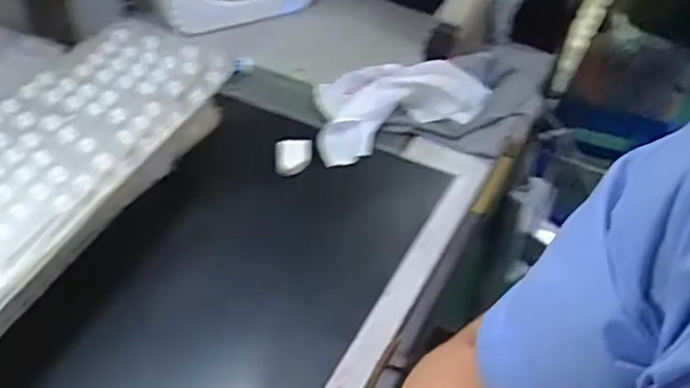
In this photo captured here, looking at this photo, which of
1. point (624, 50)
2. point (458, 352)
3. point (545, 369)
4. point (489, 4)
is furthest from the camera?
point (624, 50)

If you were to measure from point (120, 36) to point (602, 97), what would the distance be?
1.239 meters

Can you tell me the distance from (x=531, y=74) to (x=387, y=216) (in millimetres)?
298

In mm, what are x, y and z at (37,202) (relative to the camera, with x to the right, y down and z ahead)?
(-205, 6, 442)

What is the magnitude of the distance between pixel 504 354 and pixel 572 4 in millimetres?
656

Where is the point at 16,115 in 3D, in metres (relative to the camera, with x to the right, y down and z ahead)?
(-0.251, -0.060, 0.504)

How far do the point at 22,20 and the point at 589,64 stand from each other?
1188mm

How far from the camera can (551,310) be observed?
1.088 ft

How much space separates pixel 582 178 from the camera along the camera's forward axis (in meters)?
1.150

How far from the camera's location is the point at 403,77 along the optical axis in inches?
27.66

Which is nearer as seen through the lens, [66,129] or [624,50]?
[66,129]

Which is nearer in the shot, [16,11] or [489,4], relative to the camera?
[16,11]

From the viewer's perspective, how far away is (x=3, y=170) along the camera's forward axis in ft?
1.497

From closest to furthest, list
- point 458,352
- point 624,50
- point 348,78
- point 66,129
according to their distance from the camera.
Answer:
point 458,352, point 66,129, point 348,78, point 624,50

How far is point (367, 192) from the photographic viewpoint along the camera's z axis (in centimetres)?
63.4

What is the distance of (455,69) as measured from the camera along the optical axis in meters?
0.744

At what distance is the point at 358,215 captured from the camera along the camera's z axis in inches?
24.58

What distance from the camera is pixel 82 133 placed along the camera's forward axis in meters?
0.492

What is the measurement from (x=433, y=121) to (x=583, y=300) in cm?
39.9

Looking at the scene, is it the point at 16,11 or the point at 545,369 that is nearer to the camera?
the point at 545,369

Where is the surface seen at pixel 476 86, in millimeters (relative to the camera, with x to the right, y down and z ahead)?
(144, -119, 728)

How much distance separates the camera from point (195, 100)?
1.804 ft

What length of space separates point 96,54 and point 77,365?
0.274 metres
